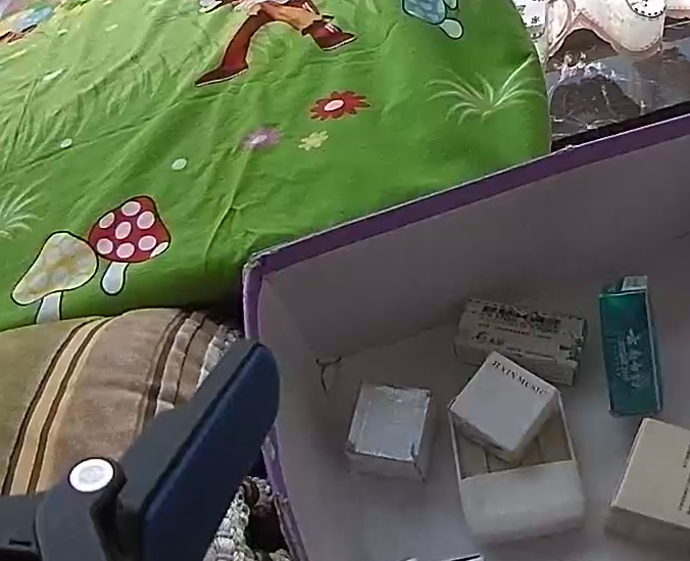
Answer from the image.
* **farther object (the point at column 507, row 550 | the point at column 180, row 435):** the point at column 507, row 550
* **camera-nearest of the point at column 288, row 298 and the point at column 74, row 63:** the point at column 288, row 298
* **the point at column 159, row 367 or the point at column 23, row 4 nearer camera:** the point at column 159, row 367
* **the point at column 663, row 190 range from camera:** 33.4cm
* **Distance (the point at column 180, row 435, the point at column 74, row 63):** 51.5cm
